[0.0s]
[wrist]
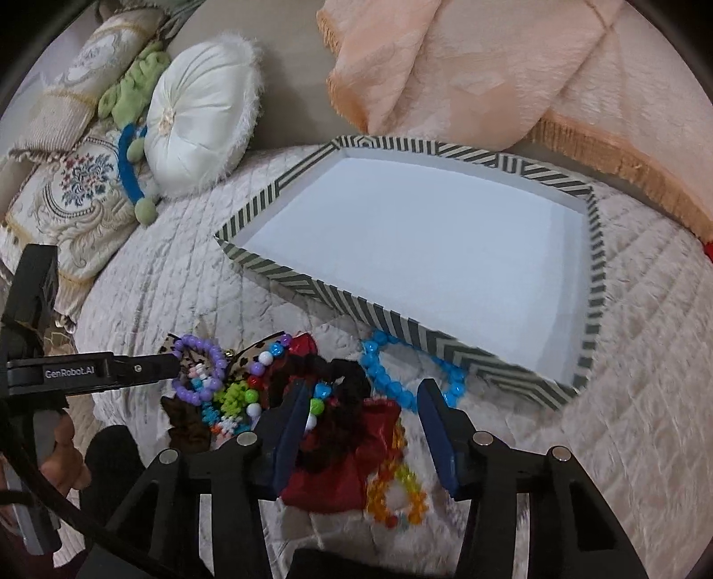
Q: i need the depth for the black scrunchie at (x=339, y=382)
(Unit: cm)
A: 14.3 cm
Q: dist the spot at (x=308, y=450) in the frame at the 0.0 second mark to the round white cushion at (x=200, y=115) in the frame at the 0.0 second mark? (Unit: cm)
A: 53.5 cm
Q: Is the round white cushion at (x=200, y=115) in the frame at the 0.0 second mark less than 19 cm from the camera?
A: no
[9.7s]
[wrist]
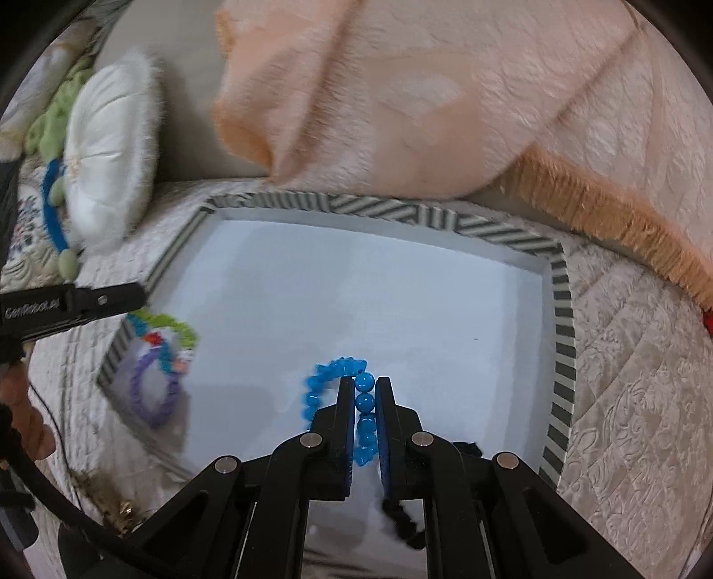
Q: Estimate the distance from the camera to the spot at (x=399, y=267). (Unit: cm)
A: 20.2 cm
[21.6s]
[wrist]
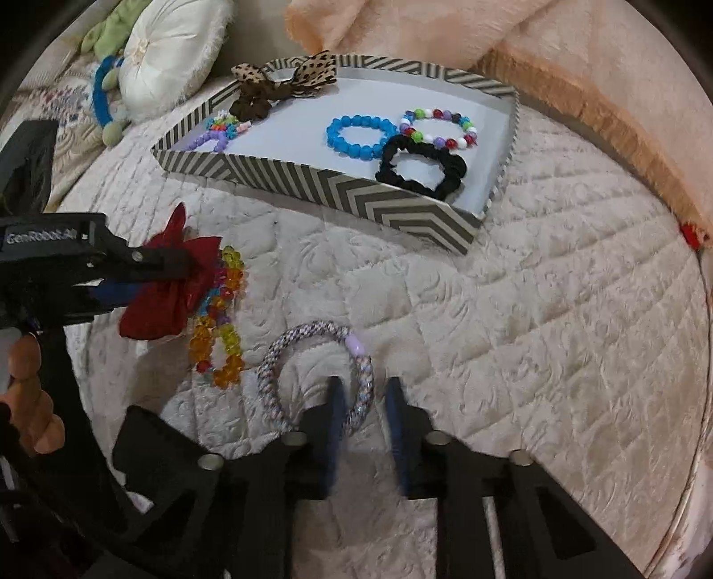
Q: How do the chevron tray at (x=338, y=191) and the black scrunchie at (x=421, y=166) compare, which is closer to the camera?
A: the chevron tray
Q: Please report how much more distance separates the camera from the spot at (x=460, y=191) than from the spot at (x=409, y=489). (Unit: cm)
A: 9.8 cm
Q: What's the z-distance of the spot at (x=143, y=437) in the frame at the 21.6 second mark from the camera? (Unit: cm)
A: 10.1 cm
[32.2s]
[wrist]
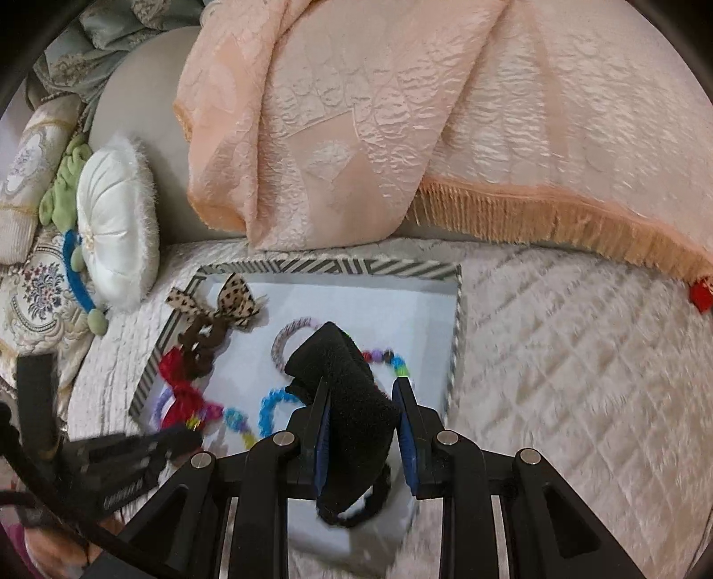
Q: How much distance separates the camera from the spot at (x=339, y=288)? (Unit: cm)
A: 27.1 cm
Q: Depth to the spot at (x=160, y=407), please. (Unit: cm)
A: 26.2 cm
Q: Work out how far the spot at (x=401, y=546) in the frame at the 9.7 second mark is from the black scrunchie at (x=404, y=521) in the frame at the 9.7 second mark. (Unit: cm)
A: 2.0 cm
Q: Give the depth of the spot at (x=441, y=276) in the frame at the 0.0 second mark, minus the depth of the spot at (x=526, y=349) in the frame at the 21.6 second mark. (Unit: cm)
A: 7.6 cm
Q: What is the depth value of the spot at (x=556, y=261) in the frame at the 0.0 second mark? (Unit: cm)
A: 18.4 cm
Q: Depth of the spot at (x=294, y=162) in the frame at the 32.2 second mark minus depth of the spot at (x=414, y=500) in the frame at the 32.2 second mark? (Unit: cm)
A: 10.6 cm
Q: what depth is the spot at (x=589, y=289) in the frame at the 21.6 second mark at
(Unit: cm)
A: 13.5 cm
